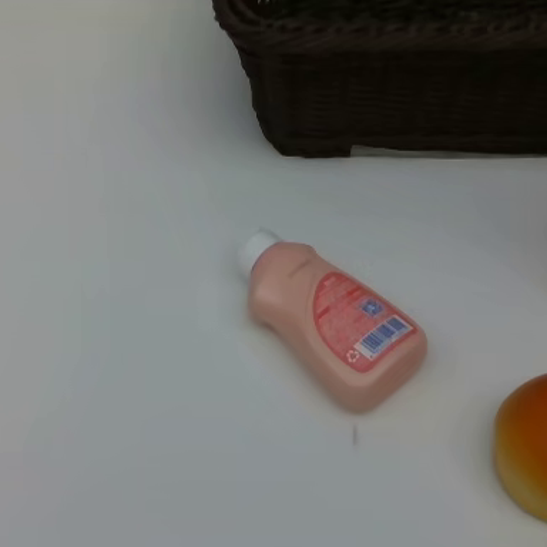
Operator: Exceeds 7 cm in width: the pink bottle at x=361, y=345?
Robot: no
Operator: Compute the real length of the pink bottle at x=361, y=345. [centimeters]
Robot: 11.2 cm
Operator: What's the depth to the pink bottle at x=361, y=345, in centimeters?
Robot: 40.6 cm
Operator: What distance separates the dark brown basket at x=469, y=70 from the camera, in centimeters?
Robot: 46.6 cm
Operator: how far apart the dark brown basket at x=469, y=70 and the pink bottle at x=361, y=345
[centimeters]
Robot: 17.1 cm
